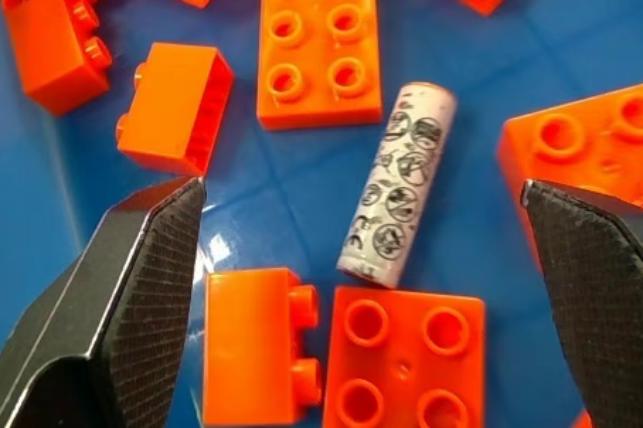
Operator: How long is the battery at its longest point? In m, please. Leave out the unit.
Robot: 0.050
Operator: will need to grip the battery, how wide is it
In m, please. Leave out the unit.
Robot: 0.014
Operator: depth from camera for the battery
In m, please. Leave out the unit.
Robot: 0.130
Operator: How far is it from the square brick at pixel [405, 376] over to the battery? In m, please. Leave out the unit.
Robot: 0.042
Operator: Which one is farther, camera-wise: the long brick at pixel [319, 16] or the square brick at pixel [405, 376]?
Robot: long brick
